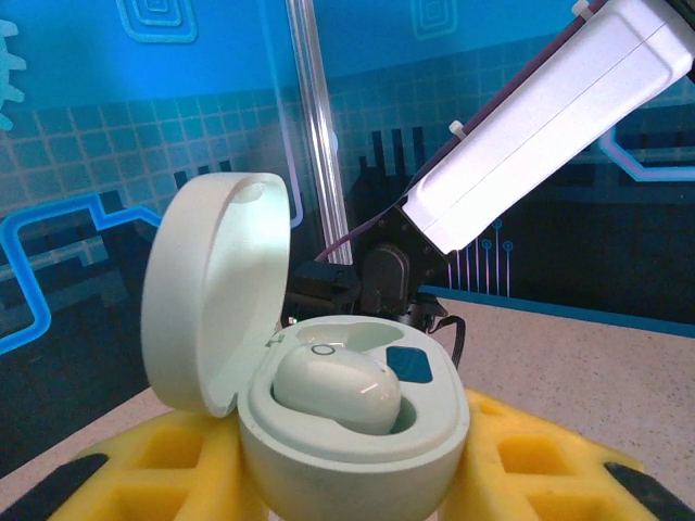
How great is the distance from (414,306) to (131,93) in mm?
504

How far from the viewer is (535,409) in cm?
47.4

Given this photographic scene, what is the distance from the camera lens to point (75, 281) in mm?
546

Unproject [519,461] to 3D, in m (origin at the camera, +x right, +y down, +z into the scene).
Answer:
(0.027, 0.032, 0.066)

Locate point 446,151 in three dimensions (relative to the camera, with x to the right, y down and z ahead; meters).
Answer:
(0.070, -0.076, 0.297)

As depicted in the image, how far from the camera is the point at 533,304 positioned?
0.714 m

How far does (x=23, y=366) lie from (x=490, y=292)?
706 millimetres

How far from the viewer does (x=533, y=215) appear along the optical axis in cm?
67.1

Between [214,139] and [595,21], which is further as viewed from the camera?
[214,139]

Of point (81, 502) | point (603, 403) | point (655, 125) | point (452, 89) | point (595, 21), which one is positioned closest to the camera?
point (81, 502)

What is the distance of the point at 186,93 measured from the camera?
644mm

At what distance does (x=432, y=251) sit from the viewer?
298 millimetres

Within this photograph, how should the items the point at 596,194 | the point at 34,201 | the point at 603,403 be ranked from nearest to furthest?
the point at 603,403 < the point at 34,201 < the point at 596,194

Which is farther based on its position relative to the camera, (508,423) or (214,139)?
(214,139)

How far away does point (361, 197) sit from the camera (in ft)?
2.851

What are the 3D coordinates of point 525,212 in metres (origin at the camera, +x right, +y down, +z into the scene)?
(0.286, -0.077, 0.678)

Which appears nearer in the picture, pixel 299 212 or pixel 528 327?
pixel 528 327

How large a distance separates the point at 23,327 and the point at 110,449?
57.3cm

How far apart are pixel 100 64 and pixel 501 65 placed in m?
0.558

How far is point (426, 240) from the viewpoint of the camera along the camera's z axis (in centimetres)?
29.7

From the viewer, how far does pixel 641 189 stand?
573 mm

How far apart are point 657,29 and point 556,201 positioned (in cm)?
46.1

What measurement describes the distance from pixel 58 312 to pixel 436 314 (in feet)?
1.572
